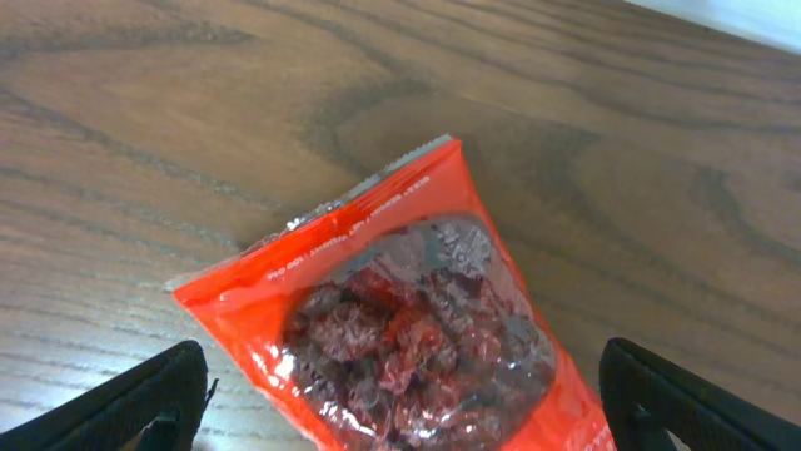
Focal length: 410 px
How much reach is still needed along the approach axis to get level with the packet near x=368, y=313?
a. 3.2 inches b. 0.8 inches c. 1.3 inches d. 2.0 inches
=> c.
